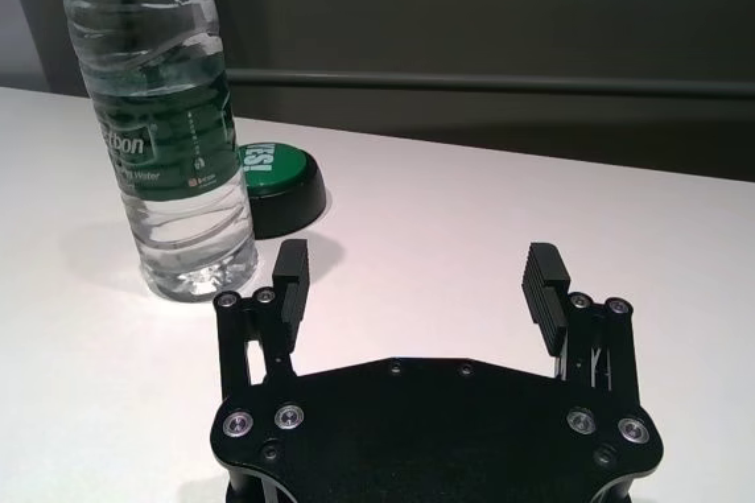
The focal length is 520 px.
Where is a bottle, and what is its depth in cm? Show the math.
Location: (137, 0)
Endpoints: (90, 93), (223, 68)
Apparent span = √((223 - 90)² + (93 - 68)²) = 135 px
Physical span ≈ 5.7 cm
Distance = focal length × physical span / apparent span = 520 × 5.7 / 135 = 22.0 cm
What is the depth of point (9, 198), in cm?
38.5
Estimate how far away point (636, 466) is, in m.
0.093
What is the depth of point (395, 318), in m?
0.280
